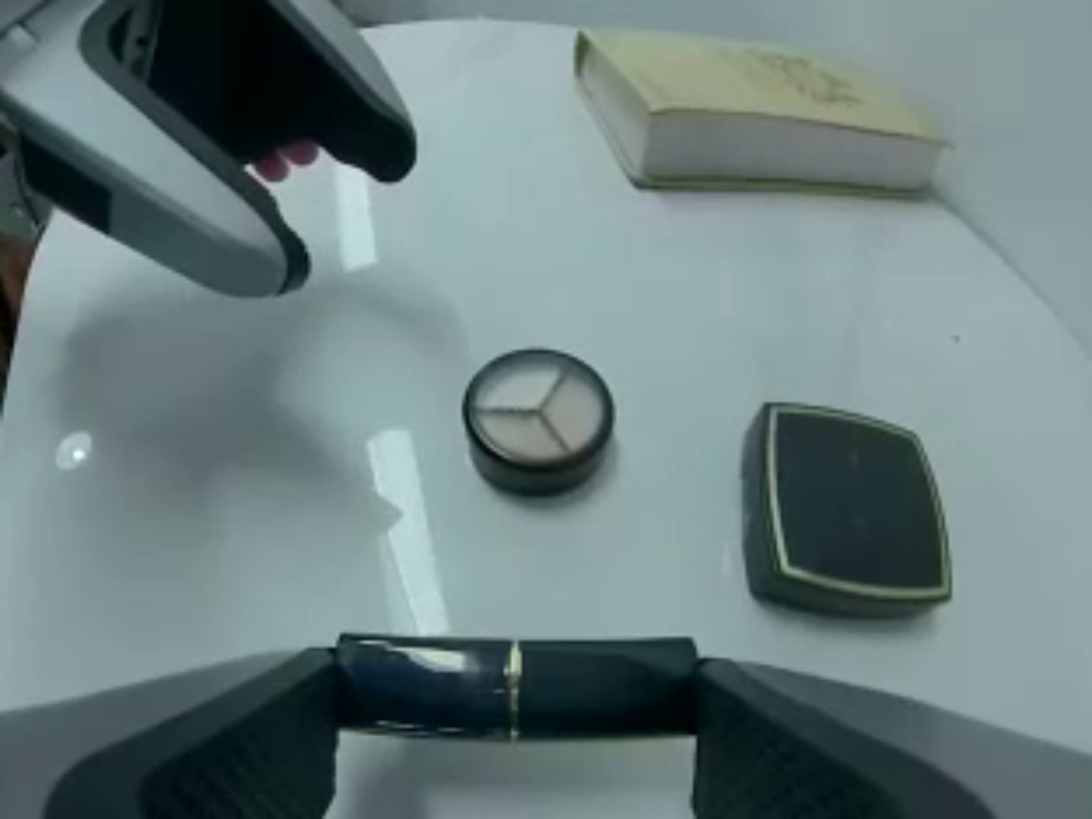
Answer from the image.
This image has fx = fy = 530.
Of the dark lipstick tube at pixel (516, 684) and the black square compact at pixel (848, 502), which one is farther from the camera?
Farther: the black square compact
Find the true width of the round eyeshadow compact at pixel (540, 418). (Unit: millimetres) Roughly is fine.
Maybe 46 mm.
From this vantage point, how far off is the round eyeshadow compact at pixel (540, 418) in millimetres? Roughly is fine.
Estimated at 168 mm.
